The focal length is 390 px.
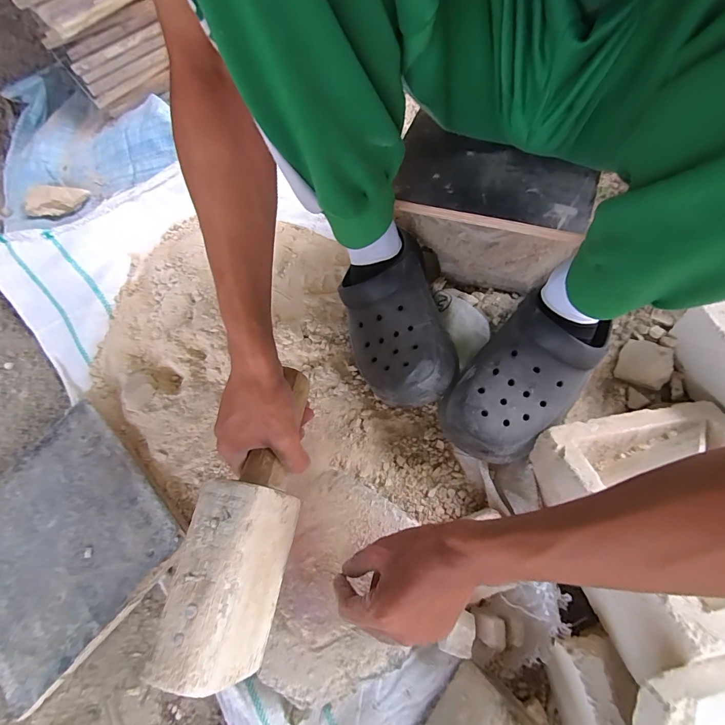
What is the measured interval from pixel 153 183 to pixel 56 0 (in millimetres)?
293

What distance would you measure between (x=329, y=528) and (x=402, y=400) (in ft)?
0.52

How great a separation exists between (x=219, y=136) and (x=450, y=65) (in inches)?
7.27

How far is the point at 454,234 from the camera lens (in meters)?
0.48

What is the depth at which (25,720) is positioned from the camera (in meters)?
0.41

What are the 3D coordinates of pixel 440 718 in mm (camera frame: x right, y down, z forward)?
(71, 323, 355)

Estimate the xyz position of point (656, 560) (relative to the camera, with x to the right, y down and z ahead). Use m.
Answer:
(0.149, 0.101, 0.198)

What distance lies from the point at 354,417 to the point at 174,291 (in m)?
0.31

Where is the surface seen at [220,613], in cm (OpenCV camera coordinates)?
(-9.9, 17.6, 27.3)

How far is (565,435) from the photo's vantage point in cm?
39.6

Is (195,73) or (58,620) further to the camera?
(58,620)

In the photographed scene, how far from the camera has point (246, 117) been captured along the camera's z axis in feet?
1.02

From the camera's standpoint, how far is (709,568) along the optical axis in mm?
181

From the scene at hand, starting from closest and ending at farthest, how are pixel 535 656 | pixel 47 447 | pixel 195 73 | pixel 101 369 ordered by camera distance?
pixel 195 73 < pixel 535 656 < pixel 47 447 < pixel 101 369

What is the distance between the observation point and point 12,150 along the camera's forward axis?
2.418 feet

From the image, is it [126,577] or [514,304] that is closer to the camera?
[126,577]

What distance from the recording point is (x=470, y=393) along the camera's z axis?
415 mm

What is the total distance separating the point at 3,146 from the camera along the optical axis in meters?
0.76

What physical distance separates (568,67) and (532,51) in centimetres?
3.3

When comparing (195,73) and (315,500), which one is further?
(315,500)

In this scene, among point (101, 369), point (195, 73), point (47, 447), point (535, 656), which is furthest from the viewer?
point (101, 369)

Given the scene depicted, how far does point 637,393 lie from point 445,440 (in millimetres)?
236

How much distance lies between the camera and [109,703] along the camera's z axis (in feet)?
1.34
